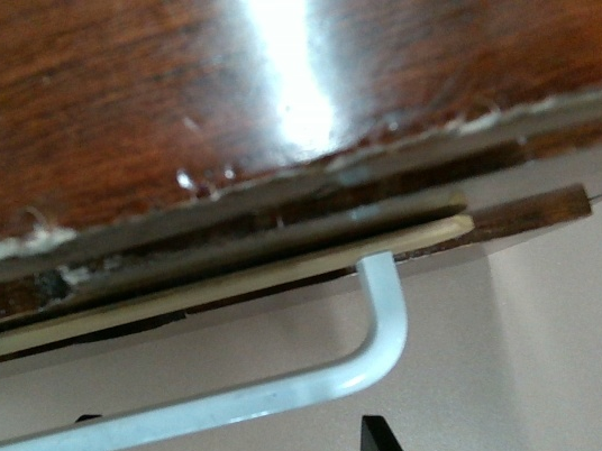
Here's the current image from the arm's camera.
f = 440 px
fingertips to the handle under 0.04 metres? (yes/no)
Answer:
No.
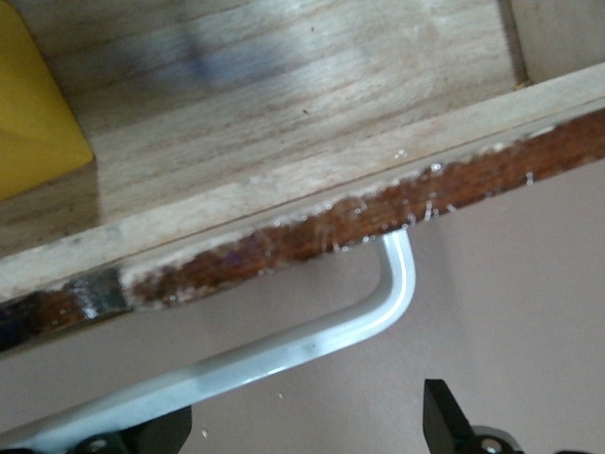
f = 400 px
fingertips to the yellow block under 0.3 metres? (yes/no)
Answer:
Yes.
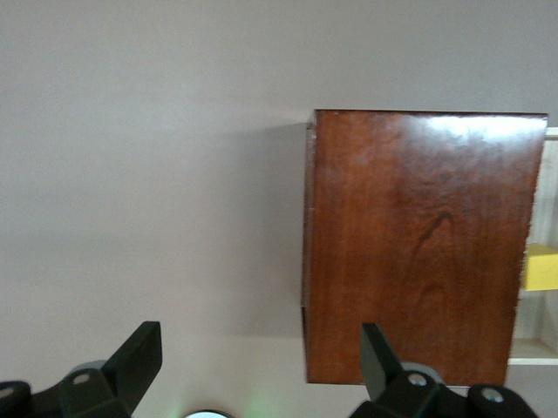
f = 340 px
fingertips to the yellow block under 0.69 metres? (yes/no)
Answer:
Yes.
